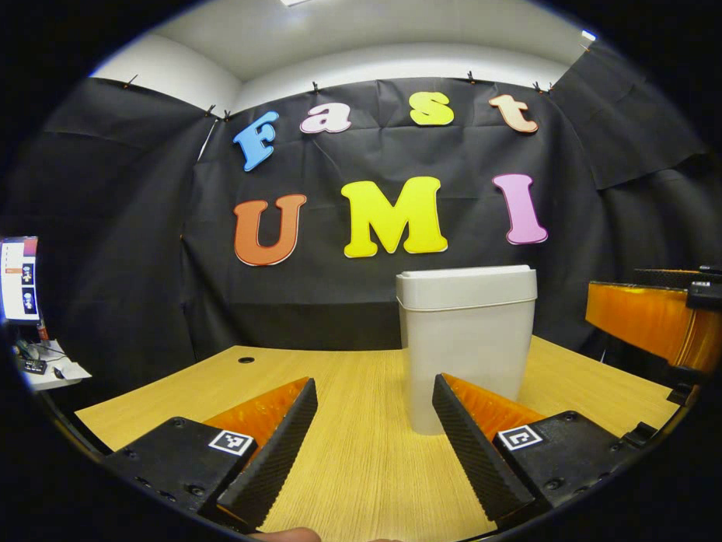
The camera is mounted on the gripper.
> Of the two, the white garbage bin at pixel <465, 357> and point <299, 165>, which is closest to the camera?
The white garbage bin at pixel <465, 357>
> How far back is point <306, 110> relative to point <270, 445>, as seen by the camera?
82.8 cm
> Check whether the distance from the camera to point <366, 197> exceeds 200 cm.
No
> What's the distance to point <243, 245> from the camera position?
84.2 cm
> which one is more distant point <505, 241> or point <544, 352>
Point <505, 241>
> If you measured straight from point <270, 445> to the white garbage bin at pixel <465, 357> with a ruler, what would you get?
26.3 cm
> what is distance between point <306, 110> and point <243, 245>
75.6 cm
